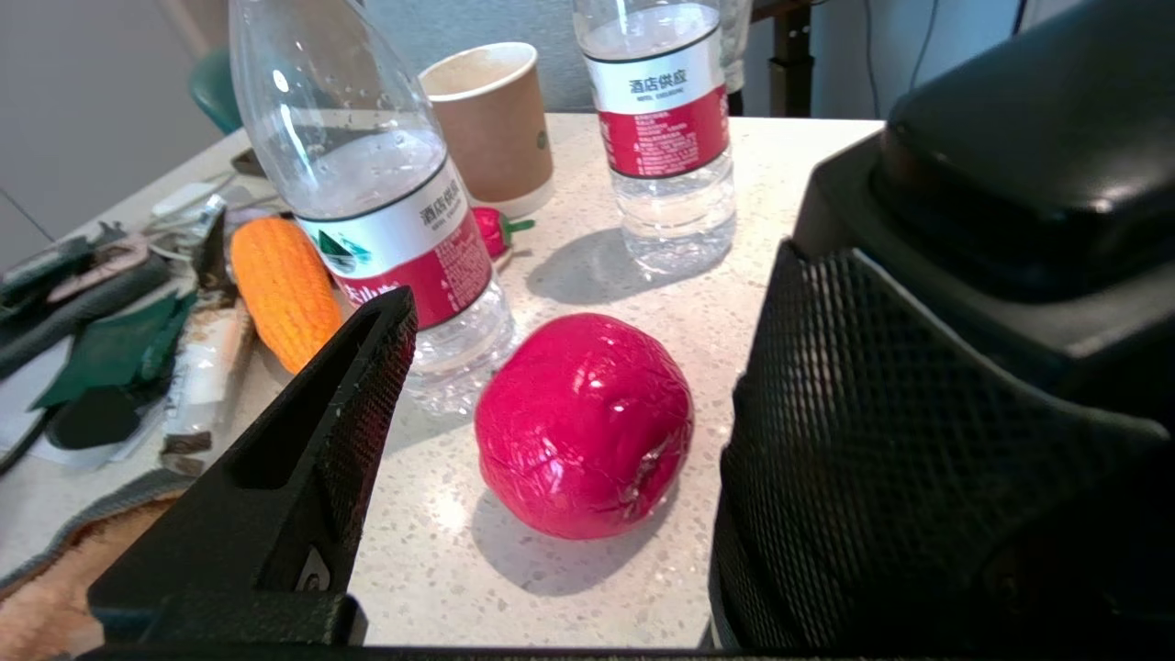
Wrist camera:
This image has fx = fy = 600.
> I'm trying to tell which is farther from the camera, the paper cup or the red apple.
the paper cup
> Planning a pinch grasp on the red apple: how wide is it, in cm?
7.2 cm
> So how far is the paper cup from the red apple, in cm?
24.1 cm
